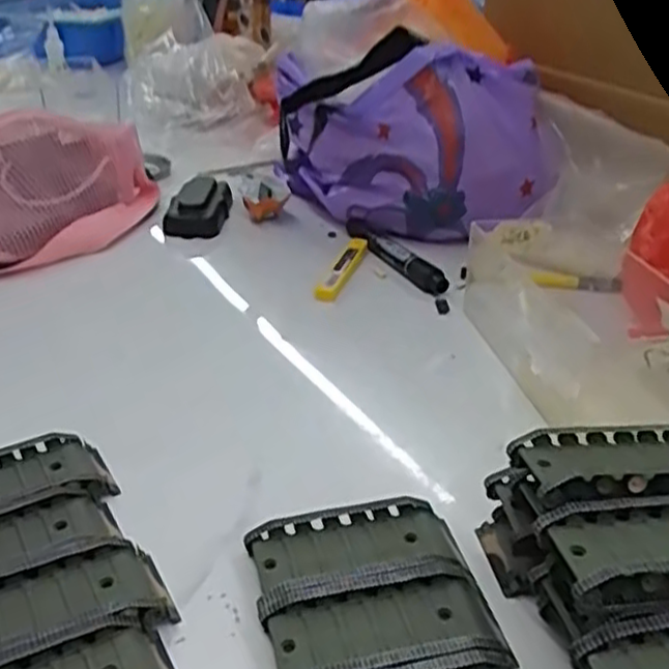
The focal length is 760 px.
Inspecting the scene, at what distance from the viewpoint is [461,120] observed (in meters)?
0.63

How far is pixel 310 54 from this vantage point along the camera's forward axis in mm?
709

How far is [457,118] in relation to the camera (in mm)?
627

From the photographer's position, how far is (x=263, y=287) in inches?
27.75

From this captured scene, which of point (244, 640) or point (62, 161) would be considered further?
point (62, 161)

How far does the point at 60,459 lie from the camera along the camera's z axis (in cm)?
39.7

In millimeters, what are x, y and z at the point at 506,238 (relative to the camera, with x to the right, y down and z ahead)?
(126, -70, 558)

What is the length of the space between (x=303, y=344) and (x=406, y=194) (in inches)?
6.83

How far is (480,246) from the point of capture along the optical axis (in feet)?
1.84

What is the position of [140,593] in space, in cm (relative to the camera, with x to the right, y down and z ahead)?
(-8.2, 10.9, 32.1)

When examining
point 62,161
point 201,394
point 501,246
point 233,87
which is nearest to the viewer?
point 501,246

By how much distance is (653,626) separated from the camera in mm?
265

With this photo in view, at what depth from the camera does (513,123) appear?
65.7cm

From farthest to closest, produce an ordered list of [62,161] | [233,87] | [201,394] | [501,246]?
[233,87] → [201,394] → [62,161] → [501,246]

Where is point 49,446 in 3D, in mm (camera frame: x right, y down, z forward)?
(-151, 59, 403)

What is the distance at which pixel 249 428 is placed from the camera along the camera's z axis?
0.79 m

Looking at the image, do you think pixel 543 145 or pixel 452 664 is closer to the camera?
pixel 452 664

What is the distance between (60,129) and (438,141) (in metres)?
0.34

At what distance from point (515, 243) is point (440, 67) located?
6.78 inches

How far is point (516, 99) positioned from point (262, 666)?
1.705ft

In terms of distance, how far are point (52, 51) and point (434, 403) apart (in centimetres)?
86.5

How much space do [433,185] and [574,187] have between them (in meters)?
0.12
